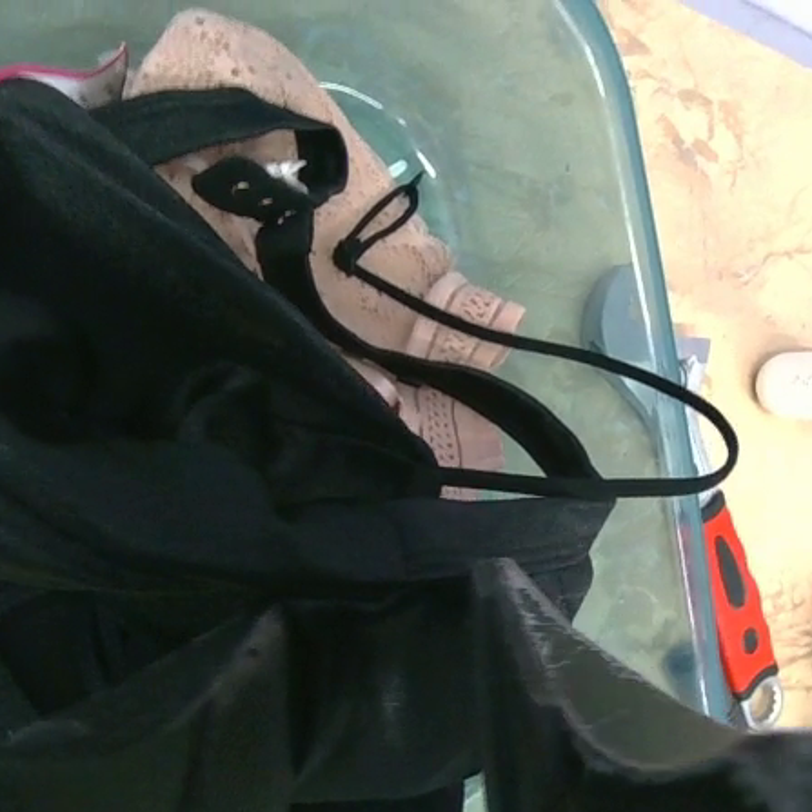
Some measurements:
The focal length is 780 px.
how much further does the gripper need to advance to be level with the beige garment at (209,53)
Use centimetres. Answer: Roughly 15.1 centimetres.
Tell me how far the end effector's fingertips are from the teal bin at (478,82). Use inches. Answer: I estimate 9.8 inches.
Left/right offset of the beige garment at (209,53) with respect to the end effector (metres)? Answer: Close to 0.059 metres to the left.
